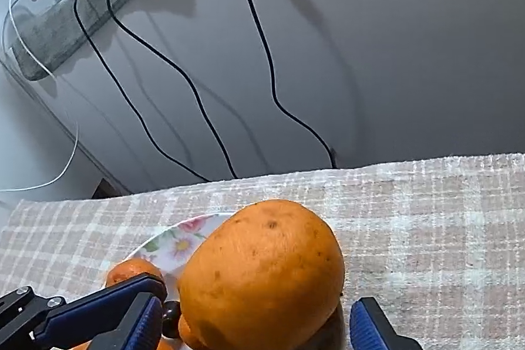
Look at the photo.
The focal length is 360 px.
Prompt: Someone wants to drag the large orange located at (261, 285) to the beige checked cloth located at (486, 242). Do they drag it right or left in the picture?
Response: Right.

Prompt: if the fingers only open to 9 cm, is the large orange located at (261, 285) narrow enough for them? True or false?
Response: True.

